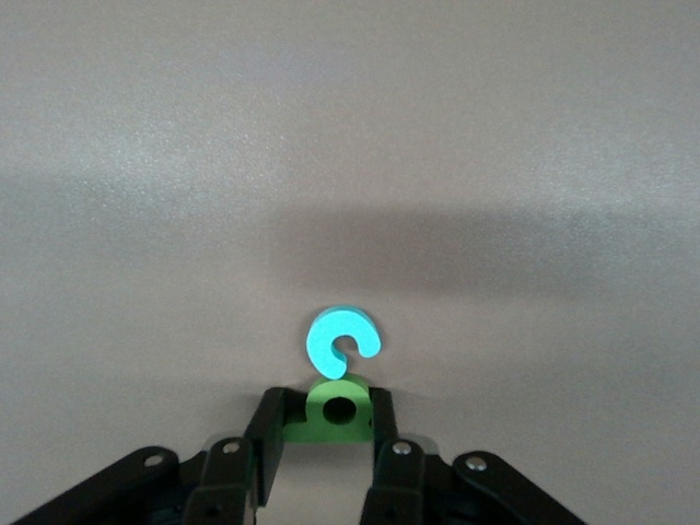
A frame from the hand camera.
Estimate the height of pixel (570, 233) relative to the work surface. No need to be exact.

~0 centimeters

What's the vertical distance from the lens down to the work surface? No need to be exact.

~15 centimeters

